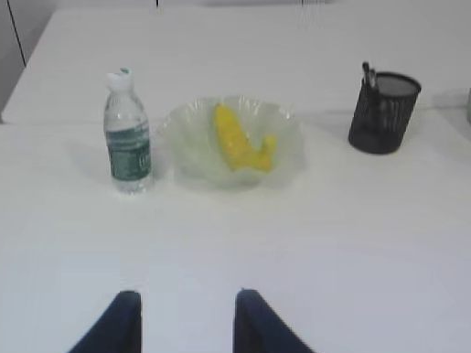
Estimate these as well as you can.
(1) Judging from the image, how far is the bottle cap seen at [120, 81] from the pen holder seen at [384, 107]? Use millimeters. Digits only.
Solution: 382
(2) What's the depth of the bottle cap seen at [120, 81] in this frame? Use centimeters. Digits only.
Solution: 54.2
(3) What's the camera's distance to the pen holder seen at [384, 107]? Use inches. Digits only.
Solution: 25.7
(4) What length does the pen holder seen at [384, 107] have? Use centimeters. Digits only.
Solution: 12.6
